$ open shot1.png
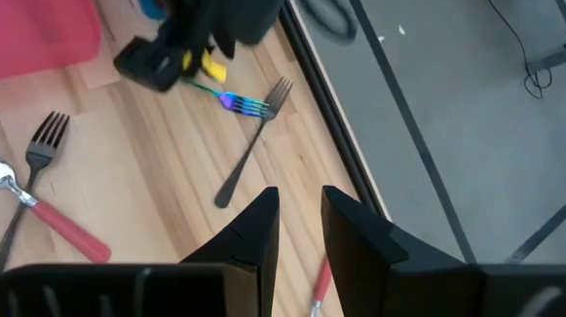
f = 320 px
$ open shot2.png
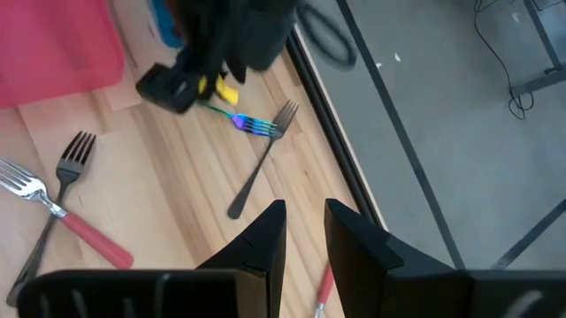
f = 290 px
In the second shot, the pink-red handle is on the left.
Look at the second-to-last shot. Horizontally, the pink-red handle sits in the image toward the left.
